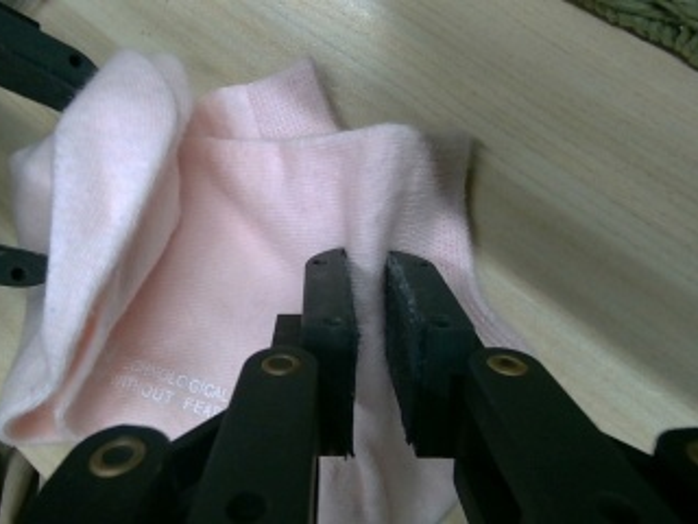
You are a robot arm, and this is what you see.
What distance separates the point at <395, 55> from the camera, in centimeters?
I'd say 12.0 centimeters.
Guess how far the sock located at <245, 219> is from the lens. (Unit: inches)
Roughly 4.0 inches.
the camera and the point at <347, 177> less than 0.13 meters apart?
Yes
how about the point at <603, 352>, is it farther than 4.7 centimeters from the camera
Yes
